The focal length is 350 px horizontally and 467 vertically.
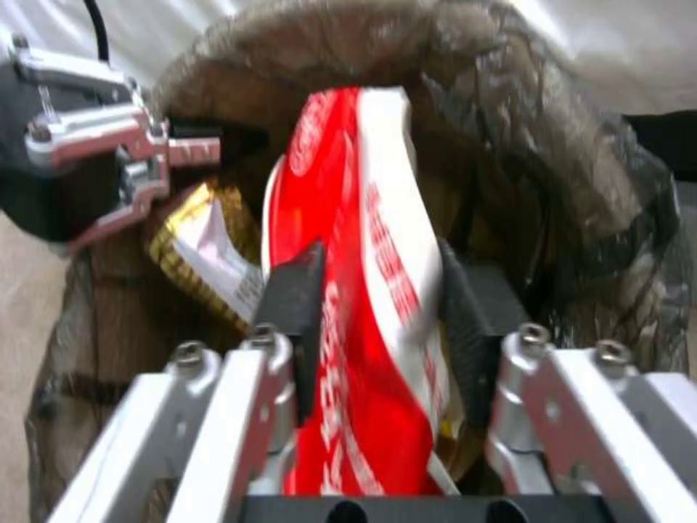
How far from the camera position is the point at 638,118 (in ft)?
1.346

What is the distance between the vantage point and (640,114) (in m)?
0.406

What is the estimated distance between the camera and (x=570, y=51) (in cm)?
37.5

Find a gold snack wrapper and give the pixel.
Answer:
(208,257)

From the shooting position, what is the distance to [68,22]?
1.137 feet

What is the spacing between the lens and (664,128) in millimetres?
415
